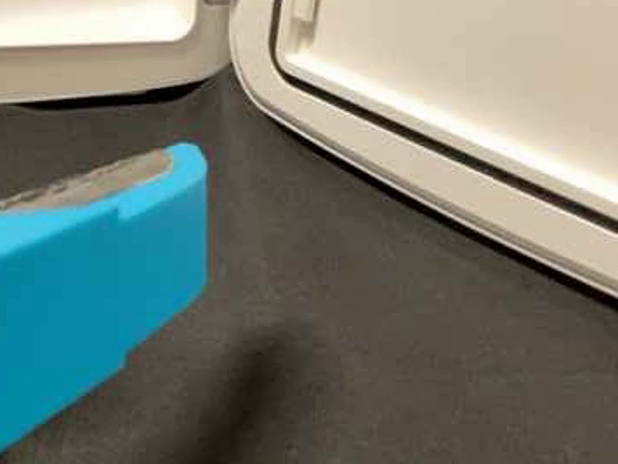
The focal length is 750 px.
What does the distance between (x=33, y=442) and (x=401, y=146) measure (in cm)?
17.3

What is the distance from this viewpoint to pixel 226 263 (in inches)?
9.96

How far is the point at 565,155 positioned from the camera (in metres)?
0.259

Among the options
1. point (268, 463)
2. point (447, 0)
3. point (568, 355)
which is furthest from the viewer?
point (447, 0)

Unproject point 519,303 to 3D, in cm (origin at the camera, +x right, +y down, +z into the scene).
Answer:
(6.9, 2.4, 25.9)

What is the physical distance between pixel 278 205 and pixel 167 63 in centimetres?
10.7

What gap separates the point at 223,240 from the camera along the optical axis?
10.38 inches

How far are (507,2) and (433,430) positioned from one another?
0.139 metres

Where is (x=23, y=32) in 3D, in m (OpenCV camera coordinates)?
(-0.127, -0.089, 0.329)

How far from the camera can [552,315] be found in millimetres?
256

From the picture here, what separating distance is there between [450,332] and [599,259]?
5.7 cm

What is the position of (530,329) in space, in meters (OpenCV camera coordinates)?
(0.069, 0.031, 0.248)

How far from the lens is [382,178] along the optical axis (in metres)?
0.305

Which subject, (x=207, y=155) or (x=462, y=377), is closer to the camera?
(x=462, y=377)

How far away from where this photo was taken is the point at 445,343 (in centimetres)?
23.7

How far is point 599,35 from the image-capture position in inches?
9.48

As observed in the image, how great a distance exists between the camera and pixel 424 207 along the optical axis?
300mm

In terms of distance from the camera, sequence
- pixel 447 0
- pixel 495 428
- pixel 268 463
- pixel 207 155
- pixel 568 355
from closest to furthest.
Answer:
pixel 268 463 < pixel 495 428 < pixel 568 355 < pixel 447 0 < pixel 207 155

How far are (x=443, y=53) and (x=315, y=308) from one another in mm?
104

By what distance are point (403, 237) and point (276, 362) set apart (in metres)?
0.085

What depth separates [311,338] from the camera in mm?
230

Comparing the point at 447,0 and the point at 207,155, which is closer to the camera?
the point at 447,0
